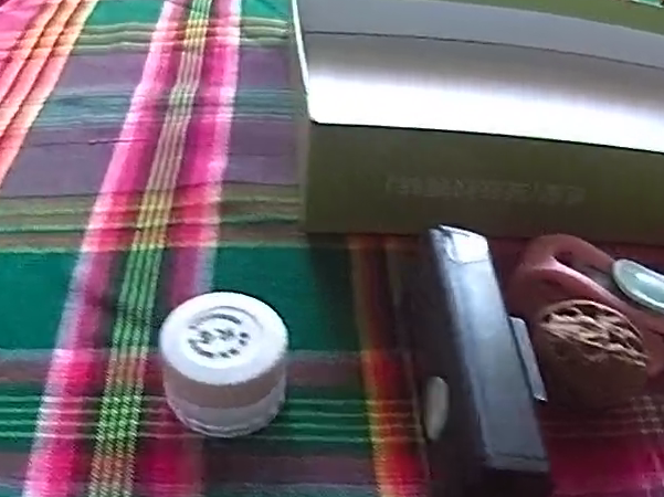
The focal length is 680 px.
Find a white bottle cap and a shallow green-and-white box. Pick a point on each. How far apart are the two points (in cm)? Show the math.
White bottle cap: pixel (223, 344), depth ≈ 13.9 cm
Shallow green-and-white box: pixel (493, 105), depth ≈ 24.9 cm
Difference in the image plane ≈ 12.6 cm
Depth difference = 24.9 − 13.9 = 11.0 cm
Straight-line distance = √(difference in the image plane² + depth difference²) = √(12.6² + 11.0²) = 16.7 cm
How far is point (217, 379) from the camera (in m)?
0.132
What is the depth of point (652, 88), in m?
0.281
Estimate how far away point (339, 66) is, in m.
0.257
